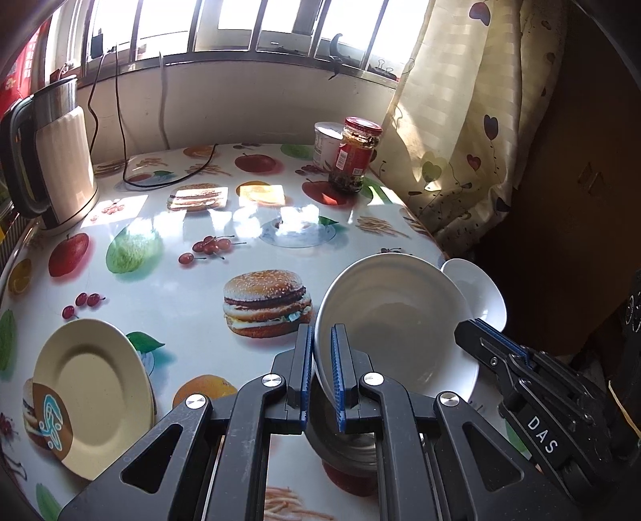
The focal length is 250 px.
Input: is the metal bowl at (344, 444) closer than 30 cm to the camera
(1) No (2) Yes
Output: 2
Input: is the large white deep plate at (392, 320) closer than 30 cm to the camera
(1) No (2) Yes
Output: 2
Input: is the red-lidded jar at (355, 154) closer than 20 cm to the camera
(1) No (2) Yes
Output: 1
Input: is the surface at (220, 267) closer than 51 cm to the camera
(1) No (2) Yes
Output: 2
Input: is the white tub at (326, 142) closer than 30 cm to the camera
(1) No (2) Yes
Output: 1
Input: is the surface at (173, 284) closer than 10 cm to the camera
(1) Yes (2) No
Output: 2
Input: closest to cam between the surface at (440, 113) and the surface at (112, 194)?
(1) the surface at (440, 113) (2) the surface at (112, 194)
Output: 2
